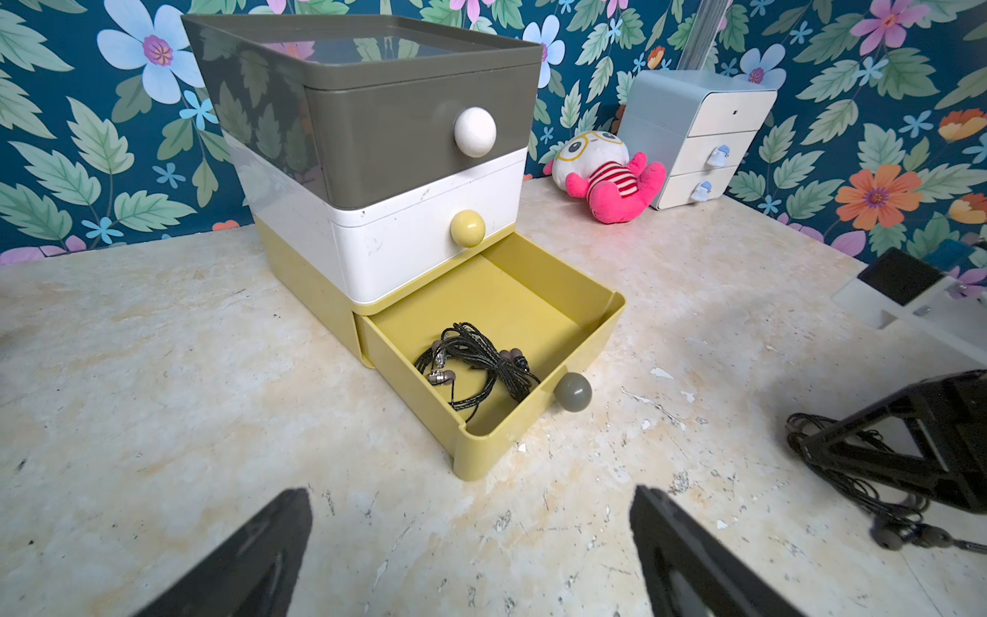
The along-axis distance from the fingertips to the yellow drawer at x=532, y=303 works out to 28.0cm.
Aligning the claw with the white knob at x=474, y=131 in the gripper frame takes 0.2cm to the left and 8.4cm up.
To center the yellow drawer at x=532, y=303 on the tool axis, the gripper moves 6.1cm to the right and 7.7cm down.
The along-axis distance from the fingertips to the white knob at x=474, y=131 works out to 18.8cm.
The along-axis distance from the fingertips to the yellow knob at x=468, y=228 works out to 20.9cm.
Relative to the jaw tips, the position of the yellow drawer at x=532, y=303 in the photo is higher.
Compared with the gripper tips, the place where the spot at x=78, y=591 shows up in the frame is lower.
